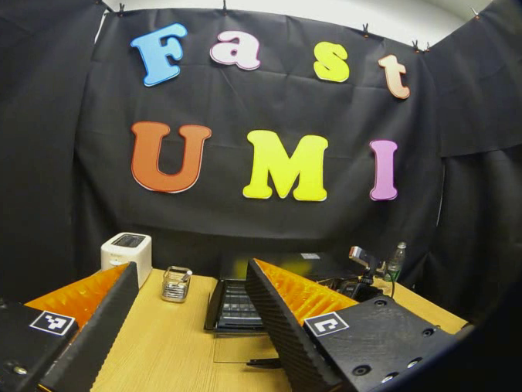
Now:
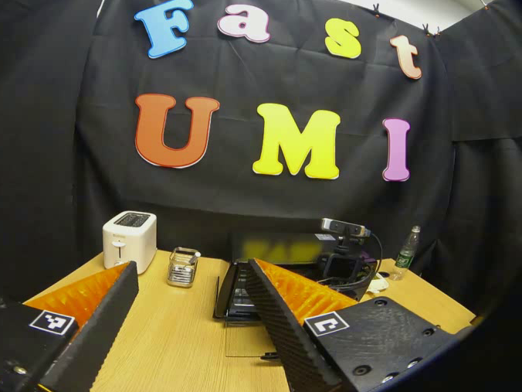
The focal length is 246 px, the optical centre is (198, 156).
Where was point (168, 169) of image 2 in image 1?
[163, 194]
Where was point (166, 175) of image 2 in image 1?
[161, 200]
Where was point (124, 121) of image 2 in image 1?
[121, 147]
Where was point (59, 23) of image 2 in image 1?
[59, 50]
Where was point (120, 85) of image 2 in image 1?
[117, 112]
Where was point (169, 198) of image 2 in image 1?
[163, 221]
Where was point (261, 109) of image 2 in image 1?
[251, 136]
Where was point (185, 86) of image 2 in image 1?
[179, 114]
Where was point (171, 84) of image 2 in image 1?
[166, 112]
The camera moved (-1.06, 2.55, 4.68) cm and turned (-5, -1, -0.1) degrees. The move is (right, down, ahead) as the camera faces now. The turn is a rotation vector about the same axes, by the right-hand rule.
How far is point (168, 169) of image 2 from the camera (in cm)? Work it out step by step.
Same point in image 1: (163, 194)
Lens distortion: small
Without the rotation = (163, 194) rotated by (5, 1, 0.1) degrees = (168, 172)
Disparity in y = 172 - 169 = 3 px, too small to triangulate
Depth by eye: about 84.8 cm
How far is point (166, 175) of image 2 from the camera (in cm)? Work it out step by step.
Same point in image 1: (161, 200)
Lens distortion: too large to triangulate
Depth by eye: about 84.5 cm
